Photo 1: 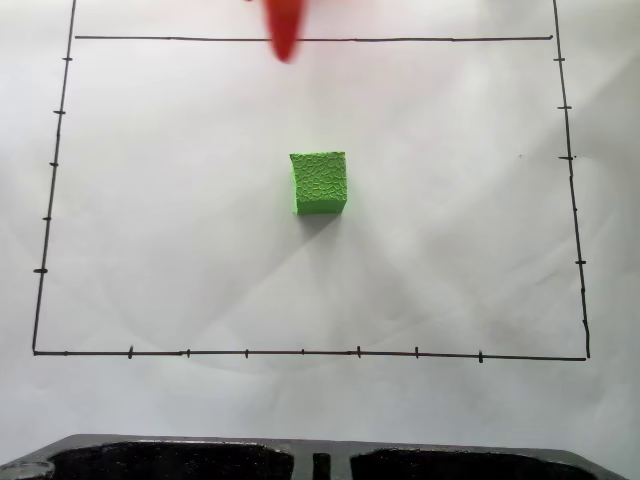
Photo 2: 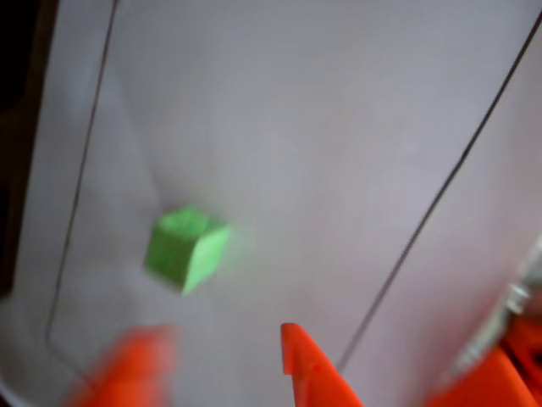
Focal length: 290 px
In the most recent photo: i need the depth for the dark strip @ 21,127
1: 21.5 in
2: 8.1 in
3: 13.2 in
2
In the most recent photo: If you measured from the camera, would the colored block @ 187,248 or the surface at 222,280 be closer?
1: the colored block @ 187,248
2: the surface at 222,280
1
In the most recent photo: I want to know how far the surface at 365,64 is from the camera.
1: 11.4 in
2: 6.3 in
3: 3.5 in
2
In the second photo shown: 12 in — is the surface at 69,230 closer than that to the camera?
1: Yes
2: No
1
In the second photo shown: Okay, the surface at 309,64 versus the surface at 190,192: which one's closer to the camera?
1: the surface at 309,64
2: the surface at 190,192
1
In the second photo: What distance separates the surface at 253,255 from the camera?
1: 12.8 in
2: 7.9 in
2
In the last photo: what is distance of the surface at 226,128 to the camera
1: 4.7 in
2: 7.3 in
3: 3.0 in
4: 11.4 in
2
